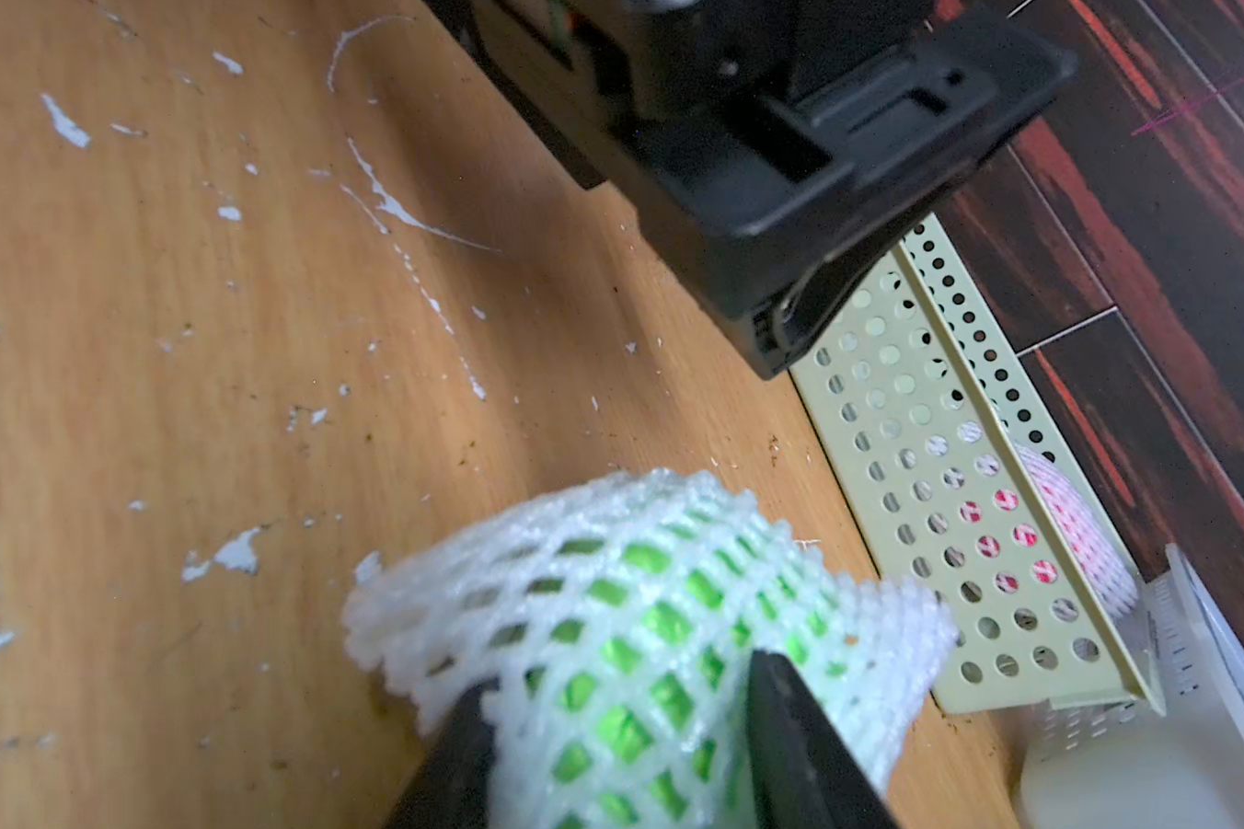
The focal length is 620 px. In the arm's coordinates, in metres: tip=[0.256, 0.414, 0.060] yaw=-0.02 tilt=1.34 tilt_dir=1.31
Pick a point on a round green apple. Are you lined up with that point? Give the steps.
Round green apple: at (647, 558)
Going straight down, the gripper lands at: (622, 691)
Error right in the picture ≈ -0.004 m
Error up in the picture ≈ 0.016 m
Picture right, in the arm's axes = (cos(yaw), sin(yaw)) = (cos(-0.02), sin(-0.02)) = (1.000, -0.020)
Picture up, in the arm's axes = (-sin(yaw), cos(yaw)) = (0.020, 1.000)
Move = error right × picture right + error up × picture up = -0.004 × (1.000, -0.020) + 0.016 × (0.020, 1.000) = (-0.004, 0.016) m
Target = tip + move = (0.256, 0.414) + (-0.004, 0.016) = (0.252, 0.430) m
Length of the move = √((-0.004)² + 0.016²) = 0.016 m
Lined up (within 0.02 m)? 0.016 < 0.02, so yes
